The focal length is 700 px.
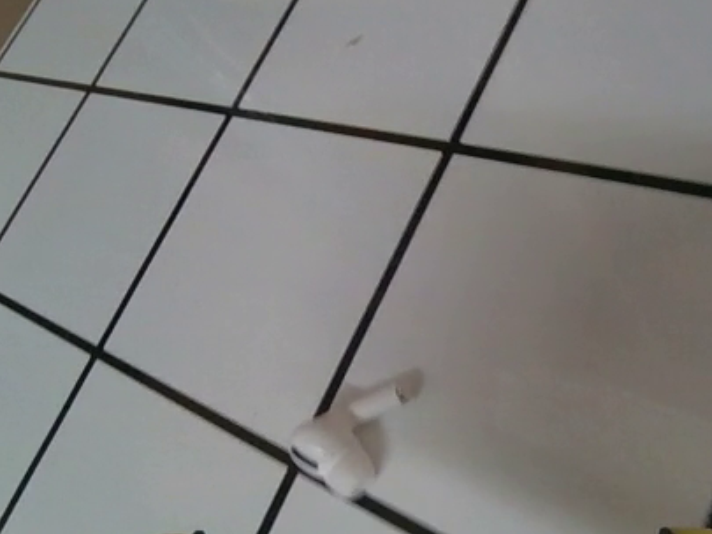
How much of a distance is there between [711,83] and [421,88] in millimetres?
86

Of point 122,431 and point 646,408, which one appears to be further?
point 122,431

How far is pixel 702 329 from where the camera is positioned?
14.5 cm

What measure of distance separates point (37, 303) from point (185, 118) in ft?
0.301

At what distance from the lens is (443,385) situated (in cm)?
17.2

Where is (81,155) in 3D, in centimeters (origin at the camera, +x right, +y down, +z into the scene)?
(-11.6, -4.7, 31.0)

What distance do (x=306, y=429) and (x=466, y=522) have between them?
45mm

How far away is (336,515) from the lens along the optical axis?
172 mm

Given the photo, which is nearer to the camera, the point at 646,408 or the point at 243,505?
the point at 646,408

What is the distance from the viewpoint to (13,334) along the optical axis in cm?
27.8

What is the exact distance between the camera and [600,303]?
0.525ft

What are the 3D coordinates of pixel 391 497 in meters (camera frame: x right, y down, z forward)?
(0.009, 0.056, 0.166)

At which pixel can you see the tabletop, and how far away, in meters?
(644,324), 0.152 meters

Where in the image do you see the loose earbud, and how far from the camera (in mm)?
[345, 443], 170 mm

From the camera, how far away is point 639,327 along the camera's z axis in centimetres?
15.3

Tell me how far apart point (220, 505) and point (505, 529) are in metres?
0.083

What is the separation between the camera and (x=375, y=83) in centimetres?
23.4

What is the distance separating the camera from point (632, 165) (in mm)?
172

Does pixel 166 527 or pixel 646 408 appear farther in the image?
pixel 166 527
